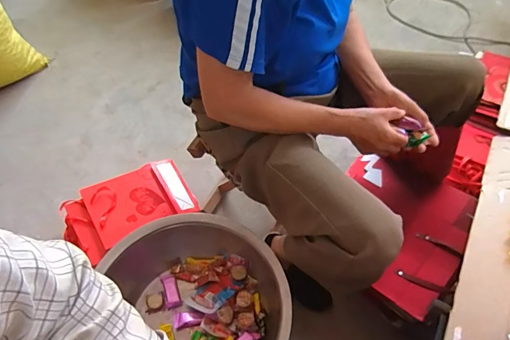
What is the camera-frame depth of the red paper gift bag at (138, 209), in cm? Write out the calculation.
Opposite edges: (91, 222), (185, 182)
True size across the line of sight: about 27.7 cm
Apparent size = sqrt((185 - 91)^2 + (222 - 182)^2) = 102 px
Focal length: about 360 px
Distance = focal length * true size / apparent size = 360 * 27.7 / 102 = 97.8 cm
